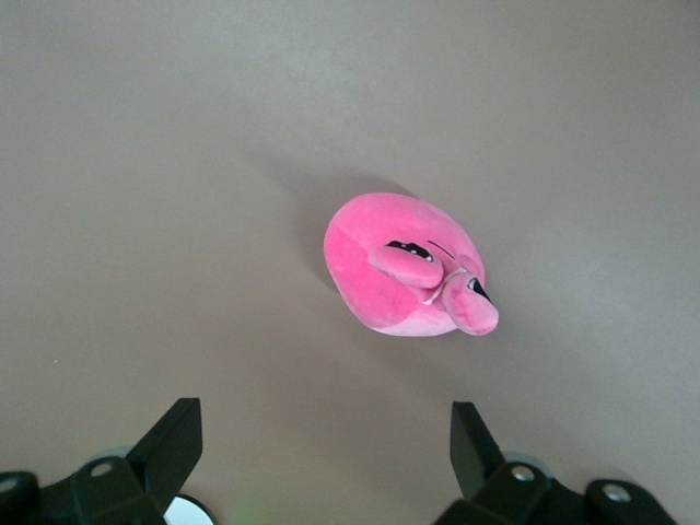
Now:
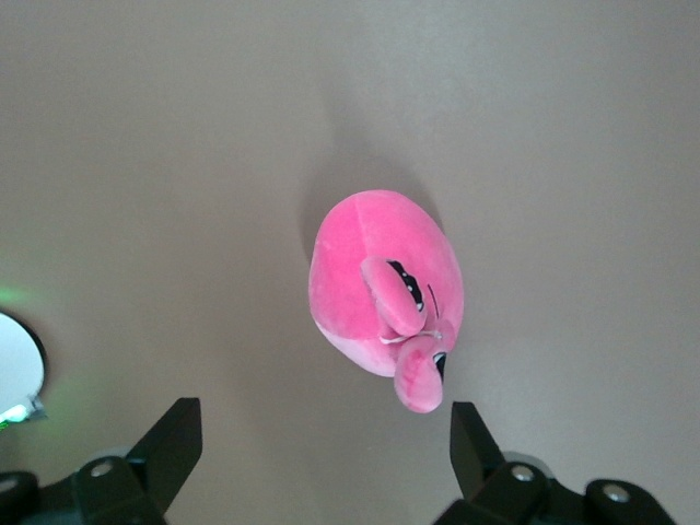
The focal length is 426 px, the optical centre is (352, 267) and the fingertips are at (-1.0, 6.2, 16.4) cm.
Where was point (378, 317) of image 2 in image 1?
[409, 288]
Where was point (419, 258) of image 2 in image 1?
[407, 227]
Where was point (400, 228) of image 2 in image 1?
[379, 216]
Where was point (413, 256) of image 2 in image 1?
[402, 228]
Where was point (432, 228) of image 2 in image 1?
[402, 199]
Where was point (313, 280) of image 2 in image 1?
[348, 300]
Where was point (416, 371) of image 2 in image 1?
[462, 305]
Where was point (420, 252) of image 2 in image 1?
[405, 222]
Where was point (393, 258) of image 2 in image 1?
[388, 240]
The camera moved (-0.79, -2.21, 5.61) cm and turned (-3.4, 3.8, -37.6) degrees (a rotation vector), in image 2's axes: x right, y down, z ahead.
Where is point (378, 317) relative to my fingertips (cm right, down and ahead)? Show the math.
Match in image 1: (409, 288)
Lens distortion: small
Without the rotation = (409, 288) rotated by (3.4, -3.8, 37.6) degrees = (366, 286)
Shift in y = 286 - 317 = -31 px
Pixels from centre = 286 - 267 = 19 px
Depth = (focal length · move down - pixels from centre · move ahead) / shift = (426 · (-2.21) - 19 · 5.61) / (-31) = (-941.46 - 106.59) / (-31) = -1048.05 / (-31) = 33.8 cm
Right of the camera = (x - centre x) · depth / focal length = (378 - 352) · 33.8 / 426 = 2.1 cm
Down from the camera = (y - centre y) · depth / focal length = (317 - 267) · 33.8 / 426 = 4.0 cm
Offset = (right, down, depth) - fingertips = (2.1, 4.0, 33.8) - (-1.0, 6.2, 16.4) = (3.1, -2.2, 17.4) cm
Would the fingertips close on that exact spot? no
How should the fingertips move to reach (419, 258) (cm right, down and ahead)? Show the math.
Match in image 1: (407, 227)
Lens distortion: small
Without the rotation = (407, 227) rotated by (3.4, -3.8, 37.6) degrees = (402, 236)
Shift in y = 236 - 258 = -22 px
Pixels from centre = 236 - 267 = -31 px
Depth = (focal length · move down - pixels from centre · move ahead) / shift = (426 · (-2.21) - (-31) · 5.61) / (-22) = (-941.46 - (-173.91)) / (-22) = -767.55 / (-22) = 34.9 cm
Right of the camera = (x - centre x) · depth / focal length = (419 - 352) · 34.9 / 426 = 5.5 cm
Down from the camera = (y - centre y) · depth / focal length = (258 - 267) · 34.9 / 426 = -0.7 cm
Offset = (right, down, depth) - fingertips = (5.5, -0.7, 34.9) - (-1.0, 6.2, 16.4) = (6.5, -6.9, 18.5) cm
Would the fingertips close on that exact spot? no
